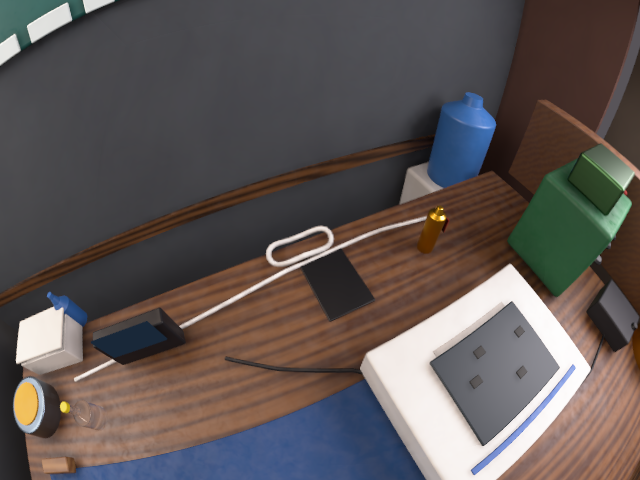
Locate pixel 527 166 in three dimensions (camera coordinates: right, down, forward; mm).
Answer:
(1216, -431, 1340)

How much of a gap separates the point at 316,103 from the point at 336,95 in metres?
0.103

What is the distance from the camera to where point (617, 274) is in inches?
36.33

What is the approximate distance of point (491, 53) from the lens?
131.5cm

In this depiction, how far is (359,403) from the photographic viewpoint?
0.738m

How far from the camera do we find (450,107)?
130.2 centimetres

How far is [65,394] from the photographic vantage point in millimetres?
676

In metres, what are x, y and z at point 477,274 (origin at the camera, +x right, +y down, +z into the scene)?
(0.626, 0.137, 1.019)

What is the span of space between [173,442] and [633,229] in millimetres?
2085

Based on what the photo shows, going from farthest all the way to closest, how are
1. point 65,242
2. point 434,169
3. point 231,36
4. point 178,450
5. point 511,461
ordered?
point 434,169 → point 65,242 → point 231,36 → point 178,450 → point 511,461

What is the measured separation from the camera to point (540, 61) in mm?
1220

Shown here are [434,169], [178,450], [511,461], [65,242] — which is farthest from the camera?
[434,169]

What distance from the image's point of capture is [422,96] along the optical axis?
1382mm

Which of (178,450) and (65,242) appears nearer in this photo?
(178,450)

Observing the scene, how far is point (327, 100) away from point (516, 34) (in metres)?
1.491

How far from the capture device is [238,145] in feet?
3.795

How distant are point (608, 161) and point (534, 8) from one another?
1.265 metres

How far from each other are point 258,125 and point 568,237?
4.346 ft

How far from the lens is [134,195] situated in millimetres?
1065

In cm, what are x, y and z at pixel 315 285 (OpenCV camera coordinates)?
(-1.6, 16.0, 100.3)

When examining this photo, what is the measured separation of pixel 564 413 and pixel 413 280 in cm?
80.1

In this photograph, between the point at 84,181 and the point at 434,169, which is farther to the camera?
the point at 434,169

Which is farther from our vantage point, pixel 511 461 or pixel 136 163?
pixel 136 163
